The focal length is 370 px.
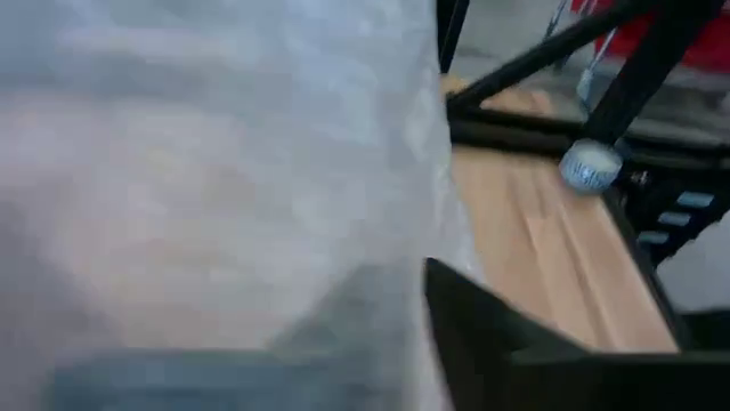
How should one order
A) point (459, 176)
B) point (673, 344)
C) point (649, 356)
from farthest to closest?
point (459, 176) → point (673, 344) → point (649, 356)

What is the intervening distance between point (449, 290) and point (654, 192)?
58.5cm

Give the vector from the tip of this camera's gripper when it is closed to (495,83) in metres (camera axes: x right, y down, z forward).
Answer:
(0.150, -0.176, 0.353)

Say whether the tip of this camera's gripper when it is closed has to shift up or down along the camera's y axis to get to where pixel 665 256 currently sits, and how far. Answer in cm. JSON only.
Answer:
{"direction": "down", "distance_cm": 5.7}

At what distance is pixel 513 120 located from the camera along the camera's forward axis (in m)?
0.524

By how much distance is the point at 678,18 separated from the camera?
13.81 inches

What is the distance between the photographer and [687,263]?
628 millimetres

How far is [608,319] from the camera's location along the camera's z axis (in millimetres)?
339

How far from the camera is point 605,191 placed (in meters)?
0.462

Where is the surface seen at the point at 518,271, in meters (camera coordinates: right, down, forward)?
(0.148, 0.061, 0.364)

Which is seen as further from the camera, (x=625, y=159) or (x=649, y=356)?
(x=625, y=159)

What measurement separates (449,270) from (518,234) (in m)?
0.332

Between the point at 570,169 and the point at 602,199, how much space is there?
54mm

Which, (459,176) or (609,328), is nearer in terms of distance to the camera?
(609,328)

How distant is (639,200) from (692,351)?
26.8 centimetres

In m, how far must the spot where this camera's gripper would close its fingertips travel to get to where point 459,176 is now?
0.358

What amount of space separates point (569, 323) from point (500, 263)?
0.080 meters

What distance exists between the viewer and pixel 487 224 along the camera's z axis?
1.313 ft

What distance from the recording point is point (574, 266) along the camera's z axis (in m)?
0.376

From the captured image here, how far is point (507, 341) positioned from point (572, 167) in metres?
0.460

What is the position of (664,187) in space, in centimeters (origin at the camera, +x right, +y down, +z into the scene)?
(41.5, -3.0, 51.1)

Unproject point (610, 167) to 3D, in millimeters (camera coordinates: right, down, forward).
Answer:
(289, -50, 436)

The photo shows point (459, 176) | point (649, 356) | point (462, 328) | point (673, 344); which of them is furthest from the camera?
point (459, 176)

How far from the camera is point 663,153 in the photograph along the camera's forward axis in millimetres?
518

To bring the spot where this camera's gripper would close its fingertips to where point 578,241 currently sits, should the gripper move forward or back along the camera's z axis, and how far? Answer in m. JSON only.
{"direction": "forward", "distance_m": 0.291}

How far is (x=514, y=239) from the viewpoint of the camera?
391mm

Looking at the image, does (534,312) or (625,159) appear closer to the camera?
(534,312)
